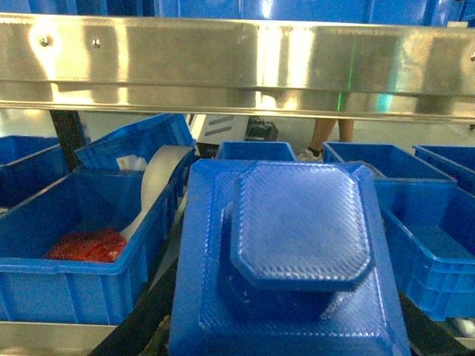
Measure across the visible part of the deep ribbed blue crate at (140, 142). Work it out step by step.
Real span: about 41.5 cm
Edges: (82, 162), (187, 127)
Apparent span = sqrt((187 - 82)^2 + (162 - 127)^2) = 111 px
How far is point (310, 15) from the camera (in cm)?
32.4
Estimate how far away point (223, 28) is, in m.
0.29
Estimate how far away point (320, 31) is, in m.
0.30
